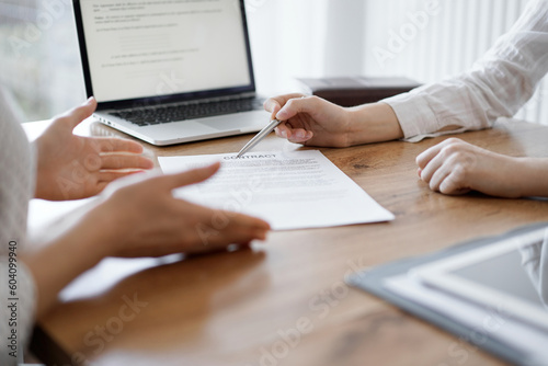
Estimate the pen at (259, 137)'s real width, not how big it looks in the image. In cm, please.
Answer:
0.9 cm
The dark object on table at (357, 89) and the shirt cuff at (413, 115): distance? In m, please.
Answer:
0.159 m
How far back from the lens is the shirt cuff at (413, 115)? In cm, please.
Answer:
129.8 cm
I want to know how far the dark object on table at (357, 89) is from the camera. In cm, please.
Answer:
143.4 cm
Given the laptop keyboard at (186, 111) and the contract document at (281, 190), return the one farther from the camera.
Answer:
the laptop keyboard
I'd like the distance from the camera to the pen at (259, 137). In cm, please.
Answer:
121.8 cm
